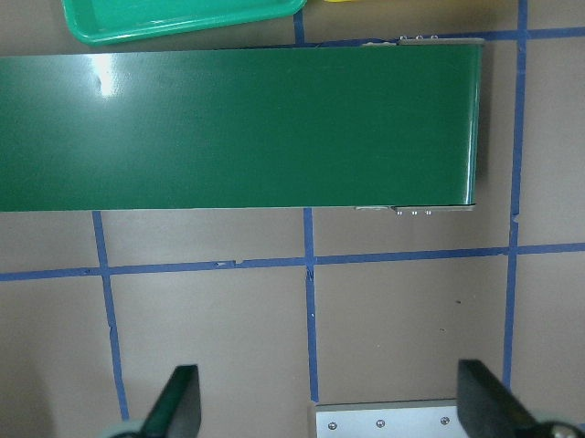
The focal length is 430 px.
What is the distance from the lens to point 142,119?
0.407 metres

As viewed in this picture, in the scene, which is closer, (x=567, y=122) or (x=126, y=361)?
(x=567, y=122)

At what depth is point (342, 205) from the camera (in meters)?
0.417

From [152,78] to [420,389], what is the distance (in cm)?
47.4

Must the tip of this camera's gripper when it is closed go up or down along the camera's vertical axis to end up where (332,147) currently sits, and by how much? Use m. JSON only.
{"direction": "up", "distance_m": 0.127}

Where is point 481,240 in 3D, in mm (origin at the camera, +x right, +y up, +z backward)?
(217, -25, -494)

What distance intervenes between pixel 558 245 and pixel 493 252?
7.6 cm

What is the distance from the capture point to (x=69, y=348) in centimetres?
53.3

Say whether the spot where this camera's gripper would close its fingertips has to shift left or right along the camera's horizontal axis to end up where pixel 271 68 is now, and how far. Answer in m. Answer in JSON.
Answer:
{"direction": "left", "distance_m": 0.034}

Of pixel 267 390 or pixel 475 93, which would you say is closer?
pixel 475 93

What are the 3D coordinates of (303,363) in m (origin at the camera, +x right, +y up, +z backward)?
(0.012, -0.181, -0.530)

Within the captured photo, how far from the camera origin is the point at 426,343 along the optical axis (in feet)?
1.711

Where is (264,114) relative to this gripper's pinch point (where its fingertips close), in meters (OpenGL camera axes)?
(-0.040, 0.157, -0.244)

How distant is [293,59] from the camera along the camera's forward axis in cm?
39.4

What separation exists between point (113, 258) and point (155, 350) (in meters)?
0.127

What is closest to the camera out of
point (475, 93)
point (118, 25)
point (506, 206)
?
point (475, 93)

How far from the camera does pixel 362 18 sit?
44.9 cm

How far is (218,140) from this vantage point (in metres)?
0.409

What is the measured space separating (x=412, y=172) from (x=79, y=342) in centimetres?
44.8

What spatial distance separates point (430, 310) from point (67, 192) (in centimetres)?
42.3

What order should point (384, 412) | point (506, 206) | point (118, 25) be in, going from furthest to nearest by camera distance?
point (384, 412) → point (506, 206) → point (118, 25)

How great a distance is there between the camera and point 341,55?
1.286 feet

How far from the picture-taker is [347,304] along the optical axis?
51.3 cm

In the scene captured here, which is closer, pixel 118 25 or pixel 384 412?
pixel 118 25

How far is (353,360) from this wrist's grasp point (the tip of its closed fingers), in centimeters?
39.1

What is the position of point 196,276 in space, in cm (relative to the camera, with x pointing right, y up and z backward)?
(-11.7, -7.0, -51.0)

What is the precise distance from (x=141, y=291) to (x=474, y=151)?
1.325 feet
